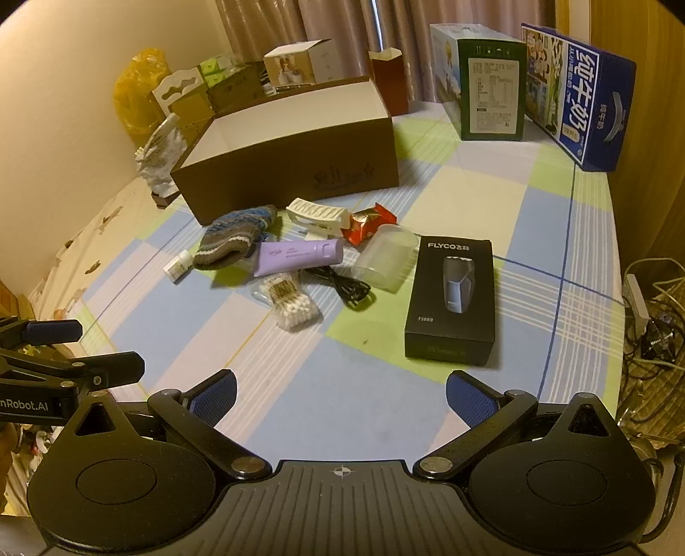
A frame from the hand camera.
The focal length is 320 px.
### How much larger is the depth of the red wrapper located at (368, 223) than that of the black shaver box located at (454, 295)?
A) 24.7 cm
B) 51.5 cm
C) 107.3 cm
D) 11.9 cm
D)

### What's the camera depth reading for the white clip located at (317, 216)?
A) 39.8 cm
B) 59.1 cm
A)

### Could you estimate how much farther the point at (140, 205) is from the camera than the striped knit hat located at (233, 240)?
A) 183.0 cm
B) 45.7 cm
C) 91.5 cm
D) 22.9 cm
C)

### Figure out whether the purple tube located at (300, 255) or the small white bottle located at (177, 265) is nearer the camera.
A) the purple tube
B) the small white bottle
A)

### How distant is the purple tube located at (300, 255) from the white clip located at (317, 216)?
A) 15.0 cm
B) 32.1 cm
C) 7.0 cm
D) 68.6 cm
C)

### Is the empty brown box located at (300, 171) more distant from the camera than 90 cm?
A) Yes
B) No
B)

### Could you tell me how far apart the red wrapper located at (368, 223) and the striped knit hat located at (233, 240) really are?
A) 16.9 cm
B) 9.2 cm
A)

